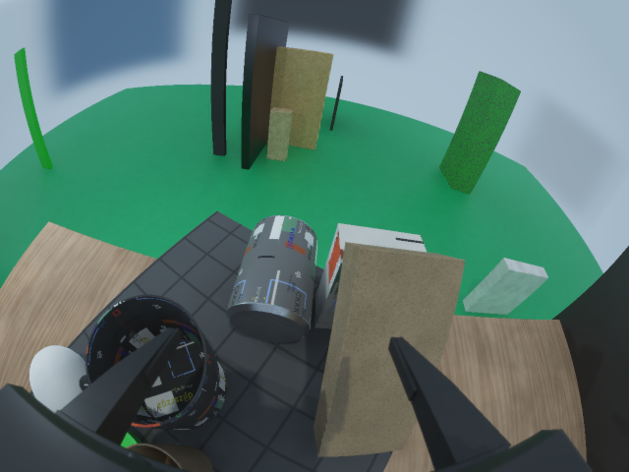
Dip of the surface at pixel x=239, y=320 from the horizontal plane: 90 deg
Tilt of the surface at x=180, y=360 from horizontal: 0 deg
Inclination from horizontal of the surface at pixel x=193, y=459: 88 deg
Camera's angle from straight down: 45 deg
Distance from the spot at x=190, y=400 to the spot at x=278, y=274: 144 mm
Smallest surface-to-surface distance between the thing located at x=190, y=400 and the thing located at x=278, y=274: 28 mm
